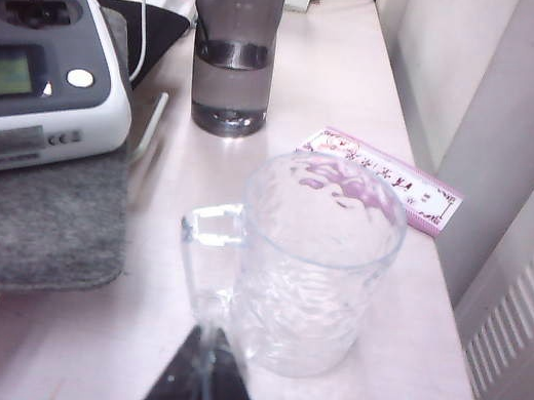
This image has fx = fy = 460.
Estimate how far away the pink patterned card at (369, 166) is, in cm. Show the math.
Actual size ≈ 13.1 cm
Edge pixels: (318, 132), (449, 219)
Apparent size = sqrt((449 - 318)^2 + (219 - 132)^2) = 157 px
Distance = focal length * actual size / apparent size = 460 * 13.1 / 157 = 38.4 cm
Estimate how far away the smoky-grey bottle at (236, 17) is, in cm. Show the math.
Actual size ≈ 6.5 cm
Edge pixels: (197, 10), (279, 25)
Apparent size = sqrt((279 - 197)^2 + (25 - 10)^2) = 83 px
Distance = focal length * actual size / apparent size = 460 * 6.5 / 83 = 36.0 cm
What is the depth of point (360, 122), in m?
0.455
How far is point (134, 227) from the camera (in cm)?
32.2
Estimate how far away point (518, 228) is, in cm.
41.4
